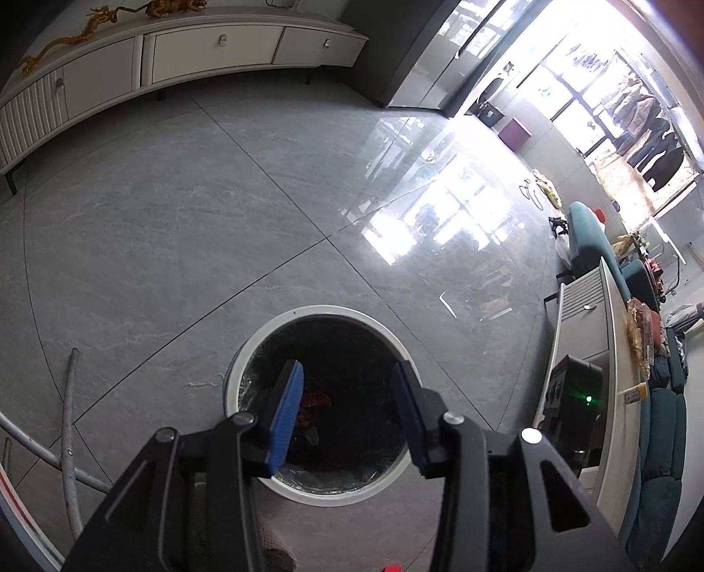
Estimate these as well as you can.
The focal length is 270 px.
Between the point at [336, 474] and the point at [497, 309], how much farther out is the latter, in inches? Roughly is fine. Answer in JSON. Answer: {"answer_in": 25}
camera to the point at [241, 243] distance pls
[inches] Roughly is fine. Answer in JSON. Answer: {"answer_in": 24}
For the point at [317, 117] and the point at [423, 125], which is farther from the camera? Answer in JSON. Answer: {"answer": "point at [423, 125]"}
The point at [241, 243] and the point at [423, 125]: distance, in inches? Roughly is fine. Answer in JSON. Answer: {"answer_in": 59}
